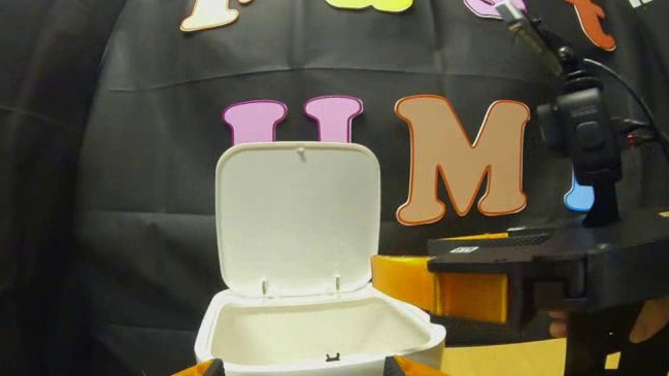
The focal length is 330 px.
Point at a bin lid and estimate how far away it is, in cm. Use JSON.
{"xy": [295, 186], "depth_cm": 35.9}
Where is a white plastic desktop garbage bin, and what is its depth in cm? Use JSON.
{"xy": [304, 329], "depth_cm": 37.5}
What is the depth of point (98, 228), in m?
0.742
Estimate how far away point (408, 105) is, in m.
0.608
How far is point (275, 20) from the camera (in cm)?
68.7
